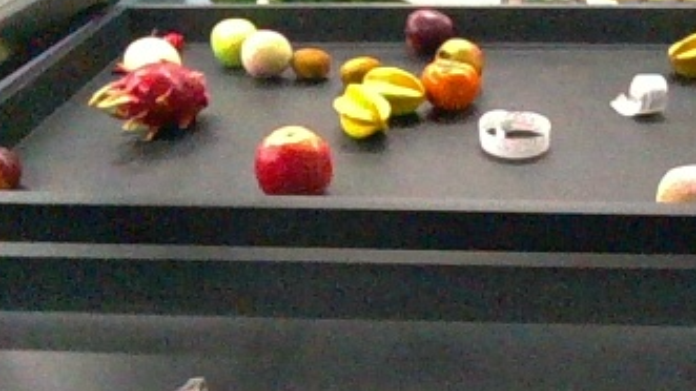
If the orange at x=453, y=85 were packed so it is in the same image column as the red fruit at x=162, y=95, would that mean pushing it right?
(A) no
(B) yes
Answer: (A)
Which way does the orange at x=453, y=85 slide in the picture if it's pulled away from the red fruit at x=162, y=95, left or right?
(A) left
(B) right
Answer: (B)
